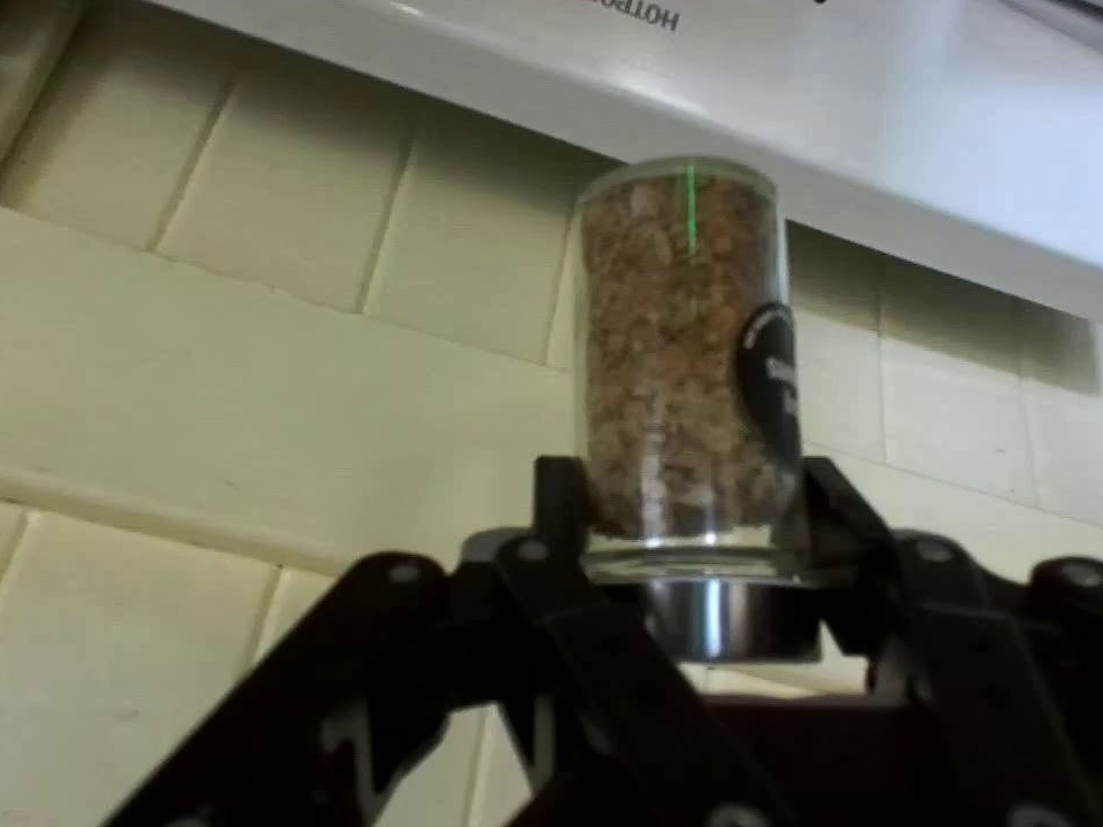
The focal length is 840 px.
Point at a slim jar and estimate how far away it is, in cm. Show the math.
Pixel: (684, 323)
Edges: (576, 372), (794, 368)
Size in the image = sqrt((794 - 576)**2 + (372 - 368)**2) = 218 px
True size ~ 4.0 cm
Distance = focal length * true size / size in the image = 840 * 4.0 / 218 = 15.4 cm
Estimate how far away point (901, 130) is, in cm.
33.3
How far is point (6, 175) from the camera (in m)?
0.335
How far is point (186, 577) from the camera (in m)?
0.289
